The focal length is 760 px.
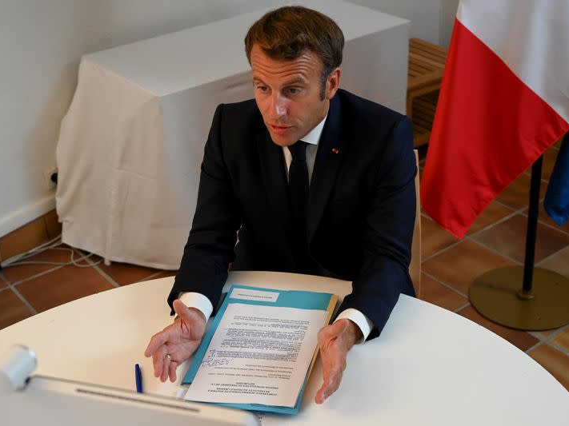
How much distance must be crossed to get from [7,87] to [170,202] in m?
0.74

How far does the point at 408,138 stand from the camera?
1637mm

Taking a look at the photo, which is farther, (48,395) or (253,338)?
(253,338)

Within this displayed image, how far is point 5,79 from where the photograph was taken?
278 centimetres

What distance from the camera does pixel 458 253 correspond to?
298 centimetres

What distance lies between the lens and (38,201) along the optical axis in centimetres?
307

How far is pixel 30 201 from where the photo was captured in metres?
3.04

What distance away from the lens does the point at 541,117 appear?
7.07ft

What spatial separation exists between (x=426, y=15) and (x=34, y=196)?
233cm

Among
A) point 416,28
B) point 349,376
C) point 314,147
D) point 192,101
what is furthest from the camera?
point 416,28

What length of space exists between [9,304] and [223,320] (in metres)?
1.64

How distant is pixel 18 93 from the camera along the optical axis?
284 cm

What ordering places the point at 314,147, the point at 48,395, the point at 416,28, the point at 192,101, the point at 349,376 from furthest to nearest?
the point at 416,28
the point at 192,101
the point at 314,147
the point at 349,376
the point at 48,395

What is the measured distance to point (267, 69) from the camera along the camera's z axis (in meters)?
1.47

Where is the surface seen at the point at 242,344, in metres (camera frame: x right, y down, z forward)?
(-0.07, 0.23, 1.32)

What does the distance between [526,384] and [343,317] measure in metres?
0.32

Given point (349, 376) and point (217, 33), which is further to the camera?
point (217, 33)

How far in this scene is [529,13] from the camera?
204 centimetres

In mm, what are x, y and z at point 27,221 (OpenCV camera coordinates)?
(-1025, 35, 3037)

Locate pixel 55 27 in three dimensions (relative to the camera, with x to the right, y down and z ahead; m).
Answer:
(-0.86, -0.70, 2.86)

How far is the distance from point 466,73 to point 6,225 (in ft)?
6.00

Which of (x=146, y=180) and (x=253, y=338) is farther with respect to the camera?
(x=146, y=180)

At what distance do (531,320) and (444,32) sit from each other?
2.16 metres
